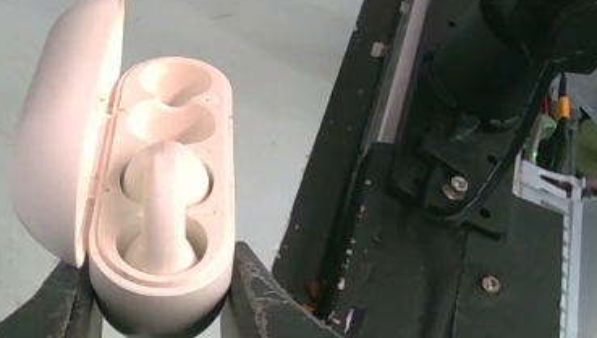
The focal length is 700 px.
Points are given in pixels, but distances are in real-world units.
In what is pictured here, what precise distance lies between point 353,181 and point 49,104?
0.992 feet

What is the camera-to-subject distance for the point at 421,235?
38.9 cm

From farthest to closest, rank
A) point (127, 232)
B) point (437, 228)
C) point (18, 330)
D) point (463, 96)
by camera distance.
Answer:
point (463, 96)
point (437, 228)
point (127, 232)
point (18, 330)

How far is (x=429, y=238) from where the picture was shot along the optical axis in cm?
38.8

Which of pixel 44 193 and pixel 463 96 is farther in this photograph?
pixel 463 96

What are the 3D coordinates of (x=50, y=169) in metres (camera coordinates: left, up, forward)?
(0.038, 0.000, 0.102)

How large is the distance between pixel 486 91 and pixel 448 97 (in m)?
0.023

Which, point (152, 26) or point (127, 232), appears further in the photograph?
point (152, 26)

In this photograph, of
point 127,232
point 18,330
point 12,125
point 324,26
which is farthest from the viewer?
point 324,26

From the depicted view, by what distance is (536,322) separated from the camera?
382 millimetres

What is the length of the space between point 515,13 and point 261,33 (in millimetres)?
148

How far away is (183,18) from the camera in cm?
41.7

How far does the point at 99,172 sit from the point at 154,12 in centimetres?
31.5

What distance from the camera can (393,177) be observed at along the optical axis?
1.295ft

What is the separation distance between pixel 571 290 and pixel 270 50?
8.47 inches

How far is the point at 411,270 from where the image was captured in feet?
1.224

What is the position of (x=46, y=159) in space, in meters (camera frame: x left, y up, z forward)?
(0.039, 0.002, 0.102)

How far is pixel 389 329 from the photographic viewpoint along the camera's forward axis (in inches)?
13.77

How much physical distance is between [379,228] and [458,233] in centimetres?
4.7

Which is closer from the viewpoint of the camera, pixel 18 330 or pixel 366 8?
pixel 18 330

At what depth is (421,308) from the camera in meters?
0.362

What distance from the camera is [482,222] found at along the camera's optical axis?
401 mm

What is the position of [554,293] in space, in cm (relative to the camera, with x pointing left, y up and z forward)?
(-13.4, -6.7, 39.8)
